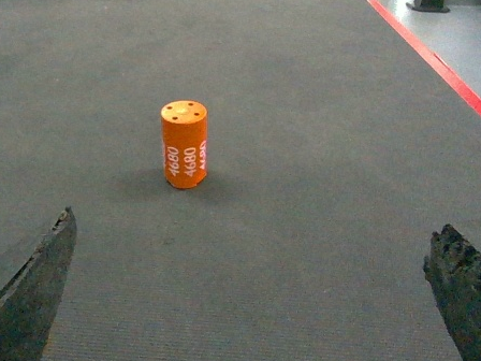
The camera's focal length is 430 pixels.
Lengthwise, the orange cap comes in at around 9.1 cm.
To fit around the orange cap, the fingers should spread 4.1 cm.
